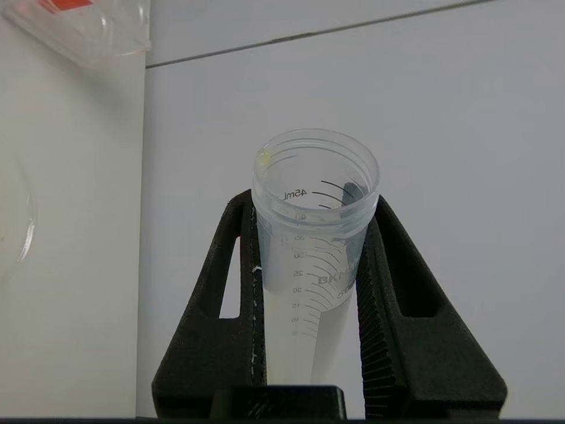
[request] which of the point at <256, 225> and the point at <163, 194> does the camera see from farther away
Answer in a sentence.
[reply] Of the point at <256, 225> and the point at <163, 194>, the one with the larger depth is the point at <163, 194>.
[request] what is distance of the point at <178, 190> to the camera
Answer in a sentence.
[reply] The depth of the point at <178, 190> is 0.424 meters.
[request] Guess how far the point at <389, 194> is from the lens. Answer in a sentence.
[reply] The estimated depth of the point at <389, 194> from the camera is 0.363 meters.
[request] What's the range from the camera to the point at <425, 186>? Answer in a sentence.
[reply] Relative to the camera, the point at <425, 186> sits at a depth of 0.356 meters.
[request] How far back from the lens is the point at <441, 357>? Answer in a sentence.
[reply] The z-distance from the camera to the point at <441, 357> is 0.097 meters.
